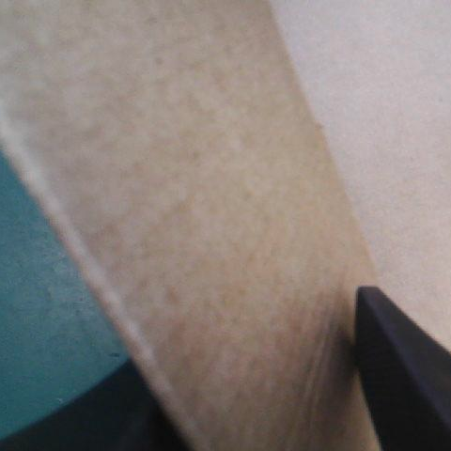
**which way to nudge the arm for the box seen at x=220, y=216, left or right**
left

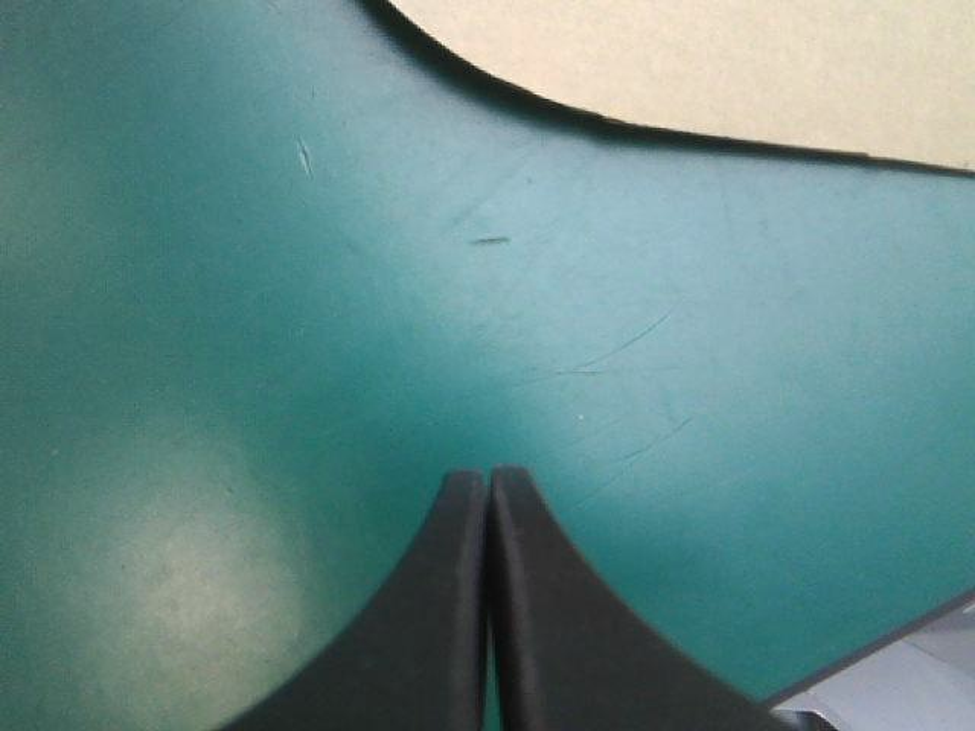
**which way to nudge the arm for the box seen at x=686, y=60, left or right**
right

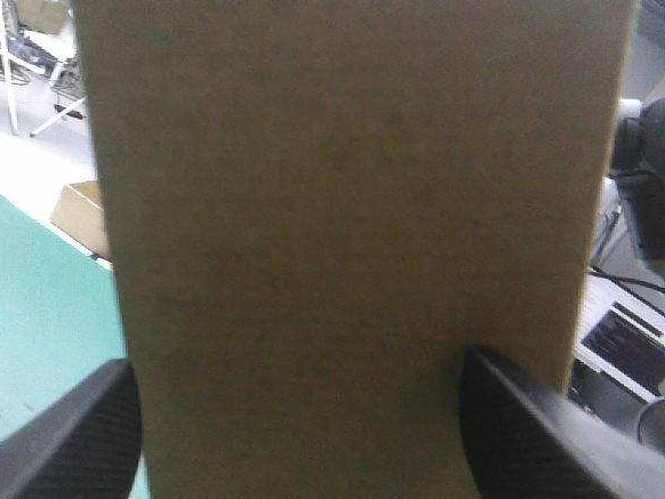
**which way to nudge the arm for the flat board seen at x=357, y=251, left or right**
right

